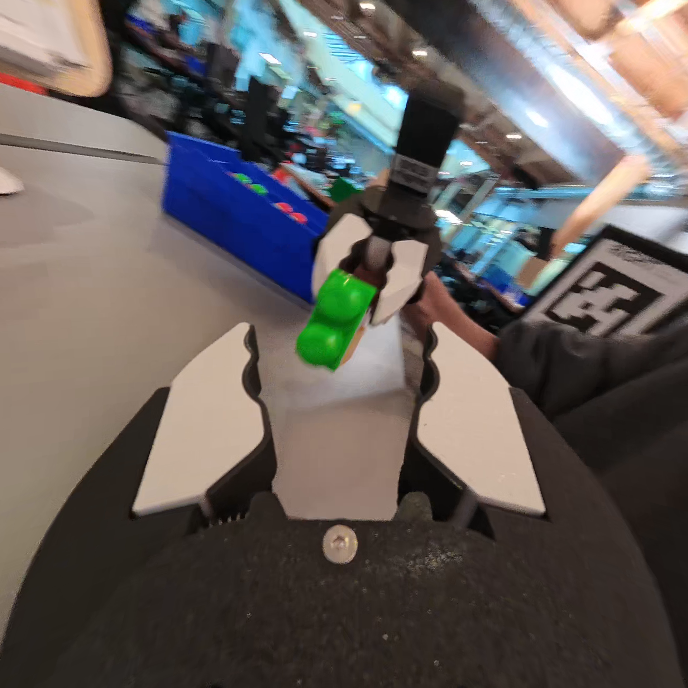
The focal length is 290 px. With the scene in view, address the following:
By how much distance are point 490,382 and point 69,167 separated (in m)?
0.548

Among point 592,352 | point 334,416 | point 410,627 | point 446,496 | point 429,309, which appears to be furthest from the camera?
point 592,352

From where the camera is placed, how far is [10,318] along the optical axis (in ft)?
0.639

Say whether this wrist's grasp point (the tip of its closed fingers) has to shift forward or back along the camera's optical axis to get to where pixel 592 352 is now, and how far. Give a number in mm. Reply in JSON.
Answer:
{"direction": "forward", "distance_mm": 309}

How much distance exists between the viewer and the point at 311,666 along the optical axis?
0.123 ft

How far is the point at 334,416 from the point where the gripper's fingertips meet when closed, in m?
0.186

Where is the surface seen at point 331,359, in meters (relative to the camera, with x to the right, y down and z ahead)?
(-0.007, 0.010, 0.177)

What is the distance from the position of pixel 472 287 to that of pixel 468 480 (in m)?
3.253

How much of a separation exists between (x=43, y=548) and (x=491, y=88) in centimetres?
482.3

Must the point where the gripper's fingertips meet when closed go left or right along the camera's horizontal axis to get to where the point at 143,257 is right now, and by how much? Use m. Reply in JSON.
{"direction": "left", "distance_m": 0.225}

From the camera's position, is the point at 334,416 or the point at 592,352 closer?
the point at 334,416

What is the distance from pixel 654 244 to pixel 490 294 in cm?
233.6

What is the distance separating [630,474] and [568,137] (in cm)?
472.6

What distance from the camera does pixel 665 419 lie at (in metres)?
0.313

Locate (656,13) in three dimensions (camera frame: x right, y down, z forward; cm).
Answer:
(245.0, -258.8, 226.2)

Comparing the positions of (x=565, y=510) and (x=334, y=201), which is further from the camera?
(x=334, y=201)

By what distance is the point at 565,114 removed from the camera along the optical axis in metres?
3.305

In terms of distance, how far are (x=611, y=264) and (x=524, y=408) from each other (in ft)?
2.502

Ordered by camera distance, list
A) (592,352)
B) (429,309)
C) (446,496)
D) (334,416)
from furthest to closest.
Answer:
(592,352), (429,309), (334,416), (446,496)

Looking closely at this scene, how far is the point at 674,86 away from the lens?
2.854 m

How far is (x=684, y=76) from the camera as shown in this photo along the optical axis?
9.017ft

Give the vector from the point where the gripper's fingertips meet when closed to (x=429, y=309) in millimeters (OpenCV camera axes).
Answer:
(121, -39, 260)

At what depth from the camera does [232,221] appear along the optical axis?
0.419 meters

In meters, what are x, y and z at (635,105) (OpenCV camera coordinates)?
(2.860, -2.340, 2.829)

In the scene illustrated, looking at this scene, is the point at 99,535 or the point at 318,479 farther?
the point at 318,479

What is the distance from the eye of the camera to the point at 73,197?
1.091ft

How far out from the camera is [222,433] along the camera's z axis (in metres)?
0.073
